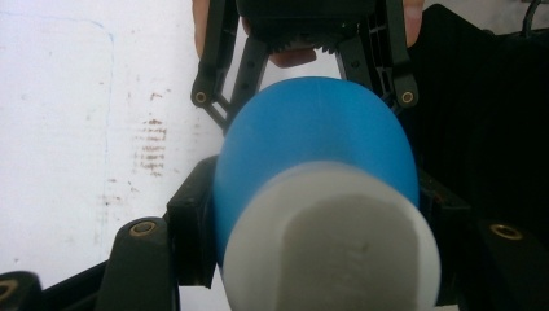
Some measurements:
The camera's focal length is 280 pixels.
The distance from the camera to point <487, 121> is 38.3 centimeters.
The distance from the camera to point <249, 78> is 13.4 centimeters.
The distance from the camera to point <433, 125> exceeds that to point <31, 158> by 8.4 centimeters.
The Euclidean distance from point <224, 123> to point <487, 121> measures 39.9 centimeters.
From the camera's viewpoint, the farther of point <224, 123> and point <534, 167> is point <534, 167>.
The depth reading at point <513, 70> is 38.4 centimeters.
